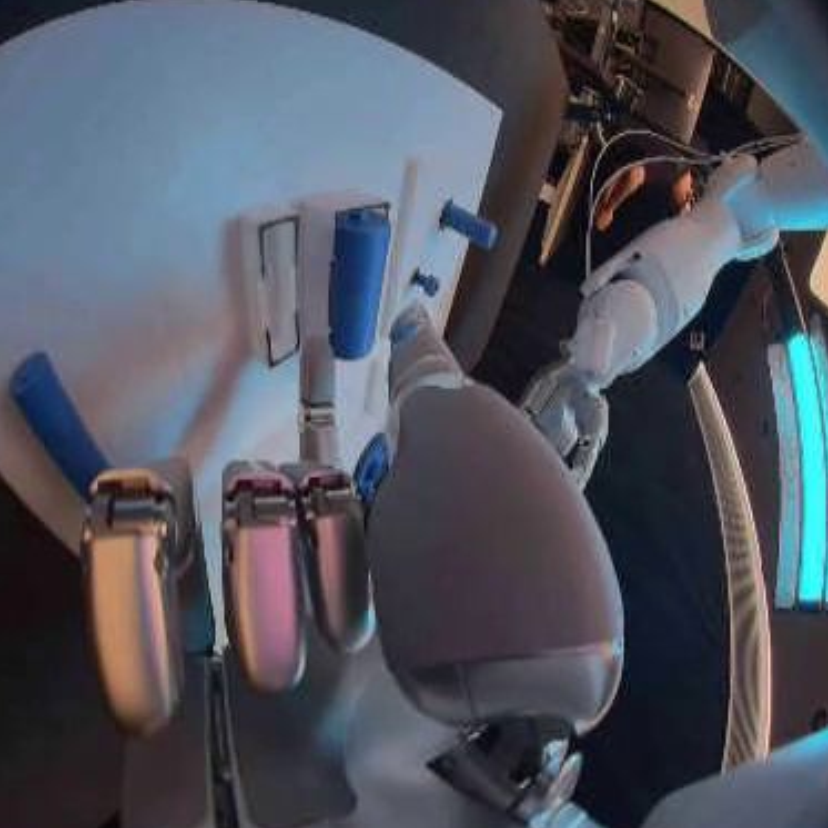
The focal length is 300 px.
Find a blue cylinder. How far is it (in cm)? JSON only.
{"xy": [360, 238], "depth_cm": 11.8}
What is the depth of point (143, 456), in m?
0.105
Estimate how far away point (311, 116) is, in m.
0.095
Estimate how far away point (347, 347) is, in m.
0.154
